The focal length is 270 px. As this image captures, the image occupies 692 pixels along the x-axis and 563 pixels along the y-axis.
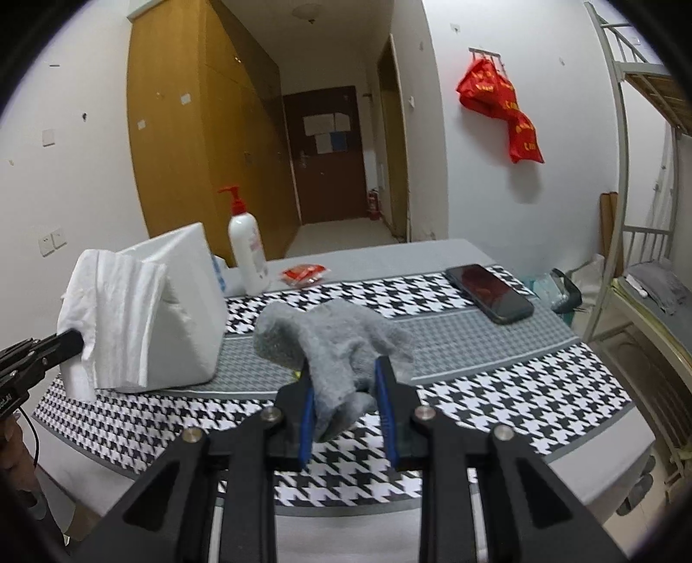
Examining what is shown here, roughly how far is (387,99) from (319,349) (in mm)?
2921

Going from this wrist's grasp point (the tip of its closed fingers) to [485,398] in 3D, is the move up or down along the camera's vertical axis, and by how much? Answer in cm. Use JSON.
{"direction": "down", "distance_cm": 6.5}

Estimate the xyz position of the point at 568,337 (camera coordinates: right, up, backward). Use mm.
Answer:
(297, -57, -260)

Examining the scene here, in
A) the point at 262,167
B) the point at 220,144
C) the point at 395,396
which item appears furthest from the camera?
the point at 262,167

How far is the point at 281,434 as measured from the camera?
0.07 m

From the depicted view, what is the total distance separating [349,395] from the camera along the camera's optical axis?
92mm

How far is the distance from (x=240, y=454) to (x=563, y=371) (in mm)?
323

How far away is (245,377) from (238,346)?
6.8 cm

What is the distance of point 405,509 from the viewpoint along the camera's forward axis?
5.68 inches

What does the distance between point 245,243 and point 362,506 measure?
1.328ft

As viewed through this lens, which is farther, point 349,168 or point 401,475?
point 349,168

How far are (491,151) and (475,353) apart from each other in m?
1.32

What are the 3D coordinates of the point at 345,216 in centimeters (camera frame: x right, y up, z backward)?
(-1.8, 118.5, -391.1)

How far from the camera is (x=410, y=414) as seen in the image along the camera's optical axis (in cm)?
8.0

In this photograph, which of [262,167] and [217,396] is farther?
[262,167]

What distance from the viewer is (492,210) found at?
126.9cm

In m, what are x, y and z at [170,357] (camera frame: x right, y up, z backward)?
(-0.203, -0.072, -0.251)

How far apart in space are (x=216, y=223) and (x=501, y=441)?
1636 mm

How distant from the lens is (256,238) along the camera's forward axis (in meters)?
0.45

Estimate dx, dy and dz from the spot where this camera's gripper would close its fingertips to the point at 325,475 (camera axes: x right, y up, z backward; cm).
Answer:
(-1.8, -11.0, -5.0)

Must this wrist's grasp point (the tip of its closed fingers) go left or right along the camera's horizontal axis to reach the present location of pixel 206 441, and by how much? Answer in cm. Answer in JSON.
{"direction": "left", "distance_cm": 4.5}

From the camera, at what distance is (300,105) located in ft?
10.04

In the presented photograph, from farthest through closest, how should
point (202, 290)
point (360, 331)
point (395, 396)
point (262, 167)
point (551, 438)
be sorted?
point (262, 167), point (202, 290), point (551, 438), point (360, 331), point (395, 396)

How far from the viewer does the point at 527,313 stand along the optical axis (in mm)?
310

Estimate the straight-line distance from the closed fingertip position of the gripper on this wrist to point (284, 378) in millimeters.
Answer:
178

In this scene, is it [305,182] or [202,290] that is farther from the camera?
[305,182]

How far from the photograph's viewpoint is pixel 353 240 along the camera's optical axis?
3065 millimetres
